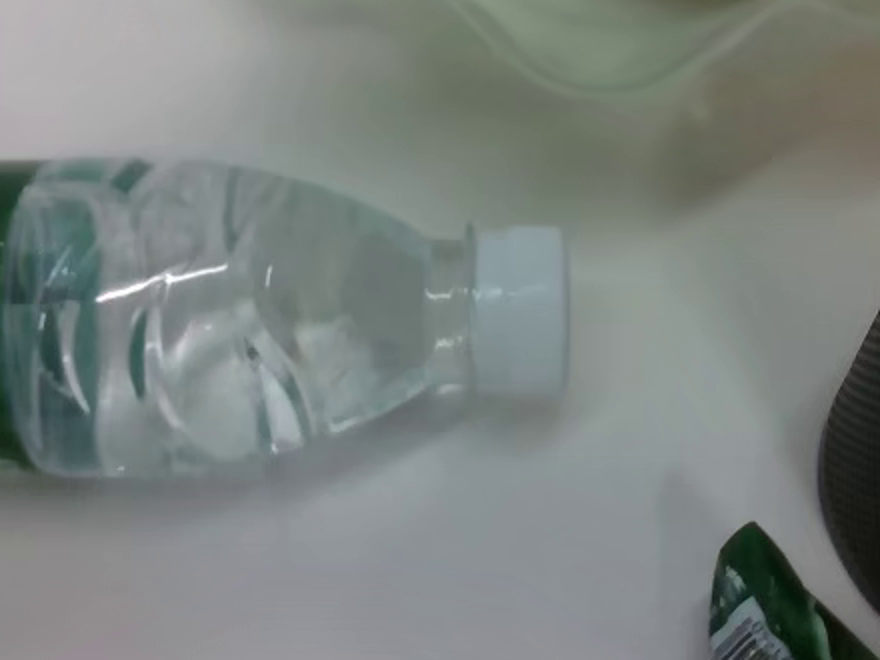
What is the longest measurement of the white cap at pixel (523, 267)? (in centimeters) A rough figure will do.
I'd say 3 cm.
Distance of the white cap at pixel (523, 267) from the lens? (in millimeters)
I'd say 223 mm.
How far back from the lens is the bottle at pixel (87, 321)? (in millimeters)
Around 210 mm.
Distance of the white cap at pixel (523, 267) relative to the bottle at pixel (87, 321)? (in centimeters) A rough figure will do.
8 cm or so.
